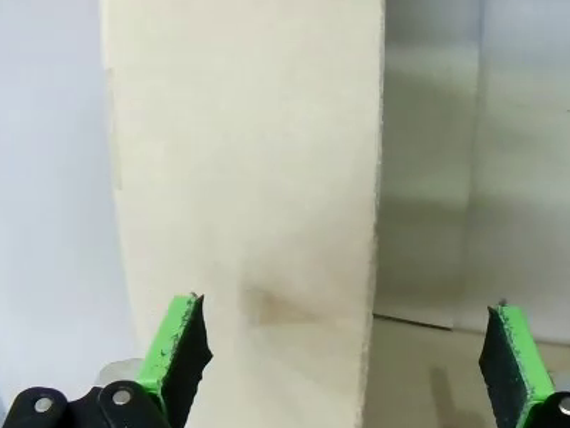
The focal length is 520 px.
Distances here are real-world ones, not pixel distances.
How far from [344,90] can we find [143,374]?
0.305ft

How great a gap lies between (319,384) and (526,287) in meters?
0.13

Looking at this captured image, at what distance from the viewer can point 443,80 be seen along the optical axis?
0.742 feet

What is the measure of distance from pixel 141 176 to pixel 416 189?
0.13 meters

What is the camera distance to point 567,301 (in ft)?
0.76

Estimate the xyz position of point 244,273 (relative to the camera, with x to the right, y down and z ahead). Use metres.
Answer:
(-0.014, 0.021, 0.182)

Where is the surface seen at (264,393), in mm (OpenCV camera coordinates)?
(-8, 70, 195)

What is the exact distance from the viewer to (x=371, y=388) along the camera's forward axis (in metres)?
0.23

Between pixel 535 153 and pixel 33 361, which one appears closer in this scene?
pixel 535 153

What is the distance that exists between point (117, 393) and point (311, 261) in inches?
3.19

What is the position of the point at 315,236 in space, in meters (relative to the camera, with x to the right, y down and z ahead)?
(0.010, 0.007, 0.163)

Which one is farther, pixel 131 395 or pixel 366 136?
pixel 366 136

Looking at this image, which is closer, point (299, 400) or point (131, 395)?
point (131, 395)

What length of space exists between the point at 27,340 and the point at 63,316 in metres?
0.09

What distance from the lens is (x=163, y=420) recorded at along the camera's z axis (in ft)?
0.31

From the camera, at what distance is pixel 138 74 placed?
0.579 ft

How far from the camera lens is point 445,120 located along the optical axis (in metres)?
0.23

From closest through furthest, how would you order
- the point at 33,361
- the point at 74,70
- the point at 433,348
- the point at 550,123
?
the point at 550,123, the point at 433,348, the point at 74,70, the point at 33,361

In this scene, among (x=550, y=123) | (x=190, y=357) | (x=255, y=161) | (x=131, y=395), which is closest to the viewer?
(x=131, y=395)

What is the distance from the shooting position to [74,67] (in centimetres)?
32.4

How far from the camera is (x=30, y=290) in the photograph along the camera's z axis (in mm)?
431

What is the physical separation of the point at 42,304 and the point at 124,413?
0.39m

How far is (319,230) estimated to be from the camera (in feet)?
0.53
